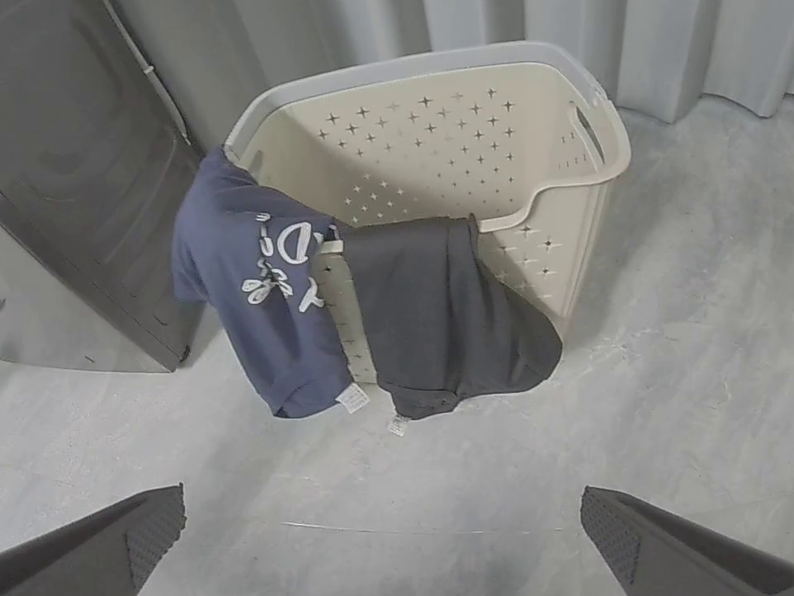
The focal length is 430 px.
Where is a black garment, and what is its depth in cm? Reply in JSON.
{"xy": [450, 337], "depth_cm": 39.0}
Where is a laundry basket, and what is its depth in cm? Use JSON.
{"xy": [511, 139], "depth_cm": 53.5}
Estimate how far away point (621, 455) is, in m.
0.471
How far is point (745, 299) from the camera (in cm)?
53.5
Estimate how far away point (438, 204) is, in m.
0.646
